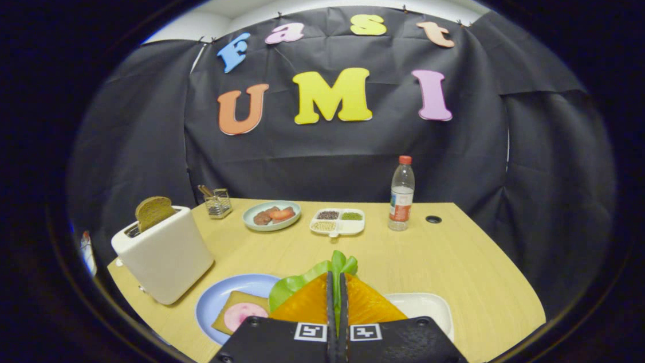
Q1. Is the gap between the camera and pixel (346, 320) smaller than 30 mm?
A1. No.

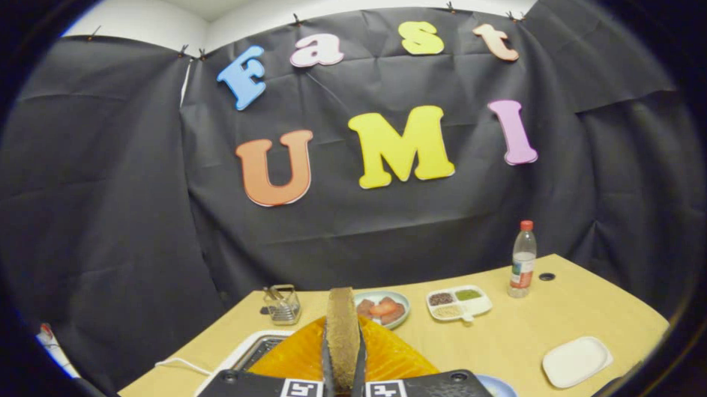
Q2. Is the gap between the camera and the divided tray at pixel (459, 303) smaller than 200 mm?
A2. No.

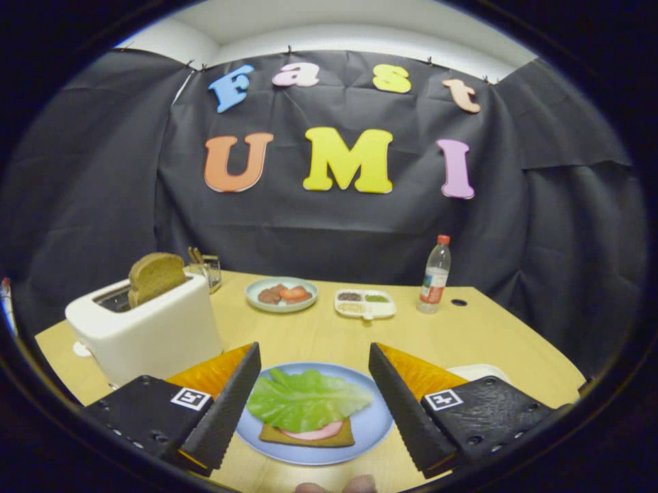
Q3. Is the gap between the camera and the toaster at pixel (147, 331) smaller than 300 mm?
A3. Yes.

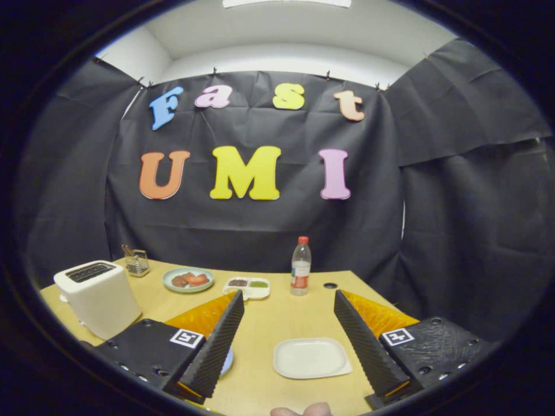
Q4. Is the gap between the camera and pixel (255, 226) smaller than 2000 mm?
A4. Yes.

